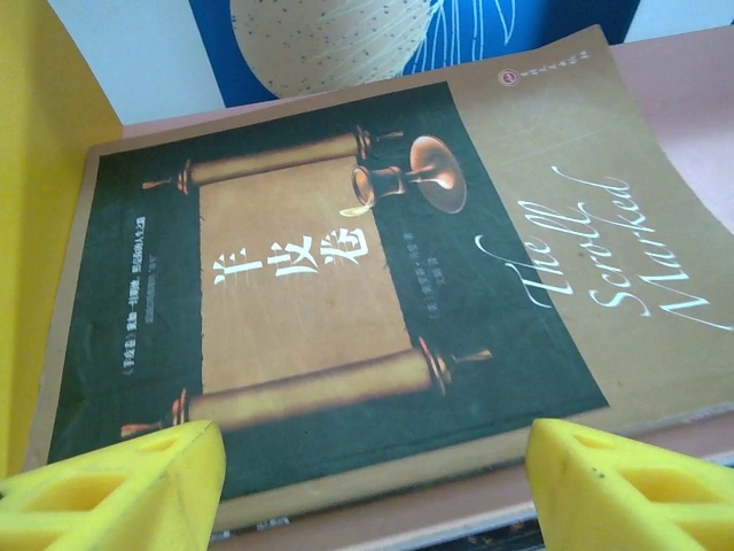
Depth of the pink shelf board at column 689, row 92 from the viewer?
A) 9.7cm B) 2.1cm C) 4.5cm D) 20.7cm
D)
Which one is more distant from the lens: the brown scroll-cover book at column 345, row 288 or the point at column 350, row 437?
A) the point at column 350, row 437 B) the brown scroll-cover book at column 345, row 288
B)
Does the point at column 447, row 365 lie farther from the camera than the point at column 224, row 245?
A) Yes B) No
B)
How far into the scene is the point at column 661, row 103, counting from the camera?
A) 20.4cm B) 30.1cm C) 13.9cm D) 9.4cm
A)
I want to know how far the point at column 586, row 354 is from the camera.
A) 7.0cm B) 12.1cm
B)
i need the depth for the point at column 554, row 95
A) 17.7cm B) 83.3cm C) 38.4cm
A)
